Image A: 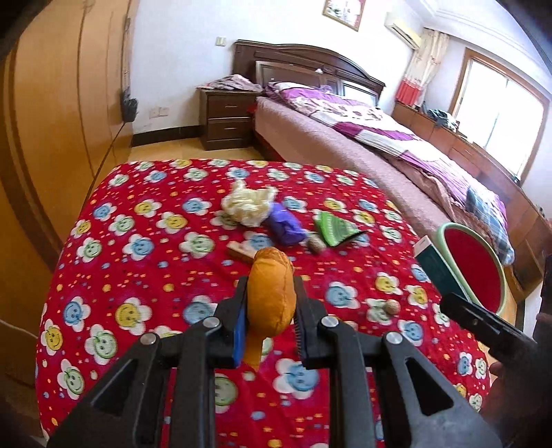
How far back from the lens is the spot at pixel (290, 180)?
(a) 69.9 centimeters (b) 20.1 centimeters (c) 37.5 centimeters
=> (c)
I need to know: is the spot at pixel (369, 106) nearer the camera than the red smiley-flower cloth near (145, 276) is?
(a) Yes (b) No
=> (b)
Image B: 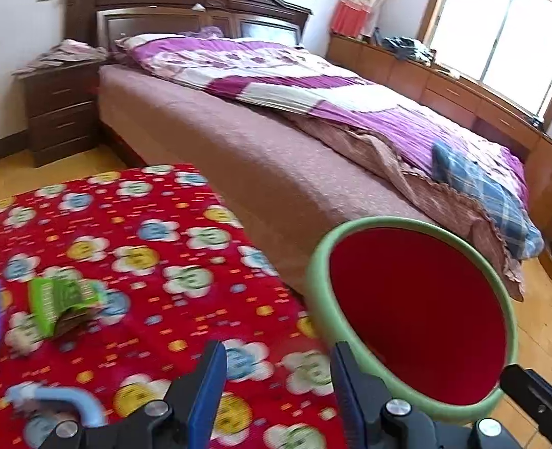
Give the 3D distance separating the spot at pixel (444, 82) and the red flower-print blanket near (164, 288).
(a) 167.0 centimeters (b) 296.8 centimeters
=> (b)
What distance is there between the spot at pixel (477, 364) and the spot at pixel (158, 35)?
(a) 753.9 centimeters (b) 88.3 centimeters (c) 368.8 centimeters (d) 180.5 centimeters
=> (d)
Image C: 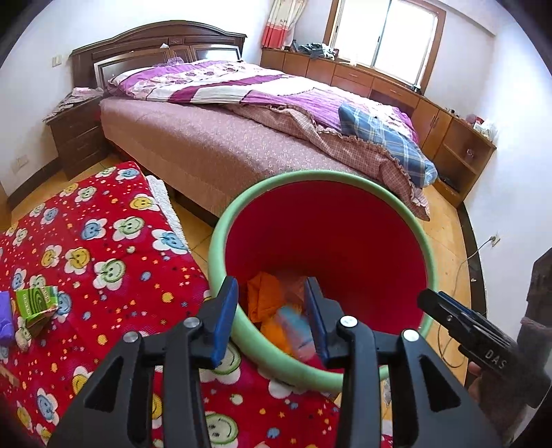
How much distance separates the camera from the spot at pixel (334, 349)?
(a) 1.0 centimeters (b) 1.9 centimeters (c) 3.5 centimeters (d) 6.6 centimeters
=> (d)
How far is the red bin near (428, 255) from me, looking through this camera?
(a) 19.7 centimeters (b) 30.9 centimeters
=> (a)
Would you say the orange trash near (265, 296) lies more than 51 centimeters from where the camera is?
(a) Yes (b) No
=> (b)
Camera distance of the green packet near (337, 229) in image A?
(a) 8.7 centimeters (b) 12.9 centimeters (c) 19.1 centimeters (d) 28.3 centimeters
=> (d)
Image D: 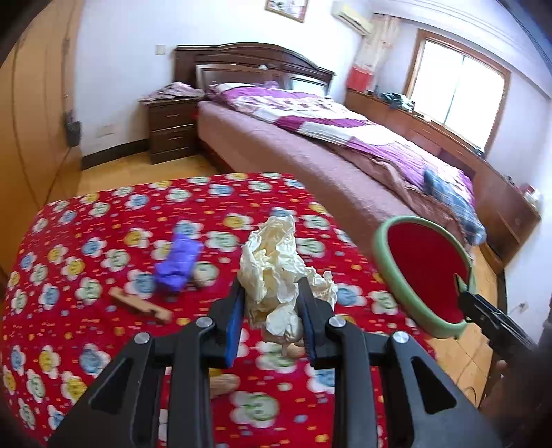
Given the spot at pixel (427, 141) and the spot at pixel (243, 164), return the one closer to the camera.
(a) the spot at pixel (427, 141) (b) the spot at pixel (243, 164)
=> (b)
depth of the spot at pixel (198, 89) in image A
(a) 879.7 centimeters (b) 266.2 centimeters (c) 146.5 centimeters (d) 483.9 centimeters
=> (c)
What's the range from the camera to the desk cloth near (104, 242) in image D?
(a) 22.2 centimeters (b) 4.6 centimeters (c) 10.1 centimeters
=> (a)
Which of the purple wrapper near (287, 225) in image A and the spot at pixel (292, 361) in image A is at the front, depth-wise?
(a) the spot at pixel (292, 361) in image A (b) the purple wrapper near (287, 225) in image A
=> (a)
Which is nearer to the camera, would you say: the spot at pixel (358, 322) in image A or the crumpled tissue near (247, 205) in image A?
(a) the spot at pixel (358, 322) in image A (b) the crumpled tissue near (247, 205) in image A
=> (a)
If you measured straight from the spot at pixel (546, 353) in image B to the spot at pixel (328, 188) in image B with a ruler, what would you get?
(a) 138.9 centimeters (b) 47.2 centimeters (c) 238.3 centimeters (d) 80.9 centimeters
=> (a)
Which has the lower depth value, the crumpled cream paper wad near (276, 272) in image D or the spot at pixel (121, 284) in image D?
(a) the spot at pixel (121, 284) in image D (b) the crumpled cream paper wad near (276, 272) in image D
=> (b)
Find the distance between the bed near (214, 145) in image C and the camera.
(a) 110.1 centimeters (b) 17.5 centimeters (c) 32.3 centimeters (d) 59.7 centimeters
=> (d)
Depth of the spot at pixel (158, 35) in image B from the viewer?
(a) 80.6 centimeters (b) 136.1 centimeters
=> (b)
